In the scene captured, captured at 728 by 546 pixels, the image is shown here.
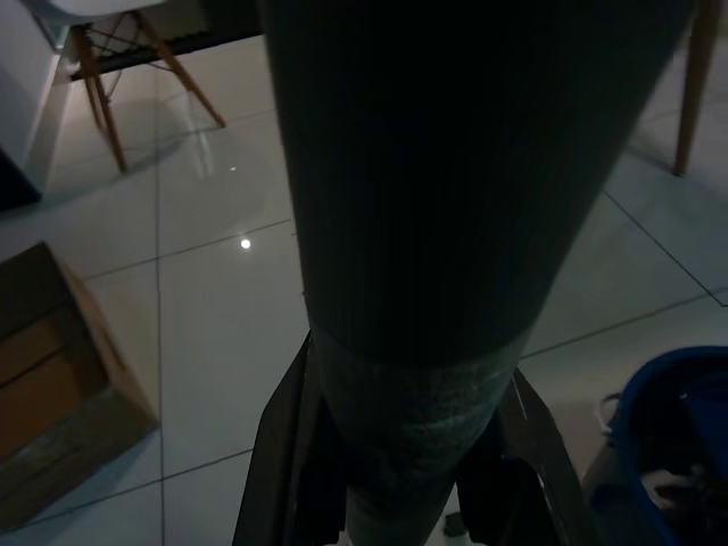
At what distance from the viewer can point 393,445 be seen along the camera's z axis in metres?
0.062

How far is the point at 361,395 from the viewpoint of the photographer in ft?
0.189

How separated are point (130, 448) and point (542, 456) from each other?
0.928m

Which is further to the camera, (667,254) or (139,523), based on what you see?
(667,254)

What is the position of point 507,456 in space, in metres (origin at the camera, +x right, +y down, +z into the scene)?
(0.020, 0.025, 0.064)

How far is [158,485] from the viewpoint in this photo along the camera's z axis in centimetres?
78.2

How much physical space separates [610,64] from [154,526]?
0.907m

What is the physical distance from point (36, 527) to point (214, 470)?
1.011ft

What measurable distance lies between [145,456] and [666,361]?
830 mm

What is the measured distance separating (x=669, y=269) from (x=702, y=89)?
36.0 centimetres

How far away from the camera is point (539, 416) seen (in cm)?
7.1

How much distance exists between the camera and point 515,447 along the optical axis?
65mm

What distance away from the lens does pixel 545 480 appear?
2.42 inches

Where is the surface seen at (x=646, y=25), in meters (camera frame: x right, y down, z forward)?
(0.025, -0.022, 0.040)

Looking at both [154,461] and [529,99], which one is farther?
[154,461]

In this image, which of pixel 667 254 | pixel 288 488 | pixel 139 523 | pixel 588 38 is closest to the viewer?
pixel 588 38

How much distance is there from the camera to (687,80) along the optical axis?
2.909 ft

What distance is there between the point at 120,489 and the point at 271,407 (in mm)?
895

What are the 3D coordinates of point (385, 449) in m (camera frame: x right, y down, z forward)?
(0.003, 0.024, 0.063)

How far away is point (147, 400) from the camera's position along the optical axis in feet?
2.834

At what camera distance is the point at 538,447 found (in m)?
0.066

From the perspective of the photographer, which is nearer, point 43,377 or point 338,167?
point 338,167

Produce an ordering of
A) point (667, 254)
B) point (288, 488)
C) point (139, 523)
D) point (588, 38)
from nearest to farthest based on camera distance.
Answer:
1. point (588, 38)
2. point (288, 488)
3. point (139, 523)
4. point (667, 254)
